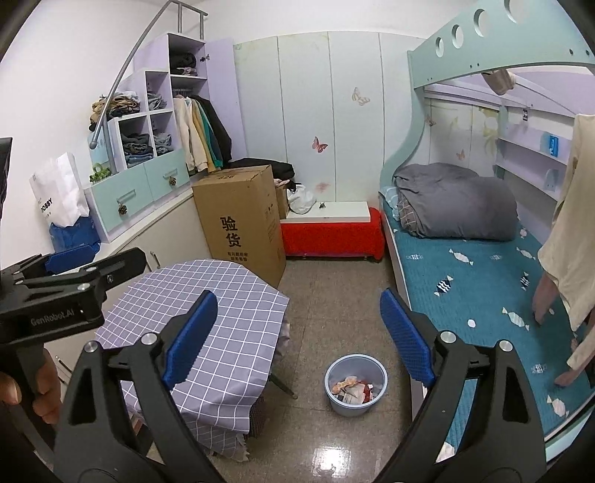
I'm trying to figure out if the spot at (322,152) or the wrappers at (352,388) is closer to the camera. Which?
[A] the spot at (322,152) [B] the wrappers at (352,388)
[B] the wrappers at (352,388)
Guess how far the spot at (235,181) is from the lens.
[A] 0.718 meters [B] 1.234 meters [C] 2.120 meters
[B] 1.234 meters
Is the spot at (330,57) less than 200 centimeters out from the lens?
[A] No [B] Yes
[B] Yes
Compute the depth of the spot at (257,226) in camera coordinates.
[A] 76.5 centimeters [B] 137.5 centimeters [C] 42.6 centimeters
[B] 137.5 centimeters
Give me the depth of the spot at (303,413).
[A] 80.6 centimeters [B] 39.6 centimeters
[A] 80.6 centimeters
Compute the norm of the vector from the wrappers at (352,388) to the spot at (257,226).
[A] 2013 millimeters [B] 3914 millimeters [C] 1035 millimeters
[C] 1035 millimeters
